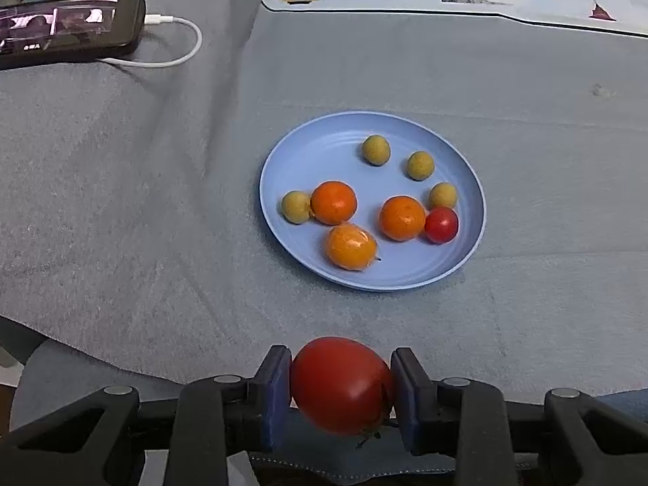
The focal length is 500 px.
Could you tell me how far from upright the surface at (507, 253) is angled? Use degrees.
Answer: 90°
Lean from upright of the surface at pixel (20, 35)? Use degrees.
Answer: 81°
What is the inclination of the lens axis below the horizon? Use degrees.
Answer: 58°
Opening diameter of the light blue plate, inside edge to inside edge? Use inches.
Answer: 7.3 inches
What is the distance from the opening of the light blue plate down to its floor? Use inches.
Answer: 0.8 inches
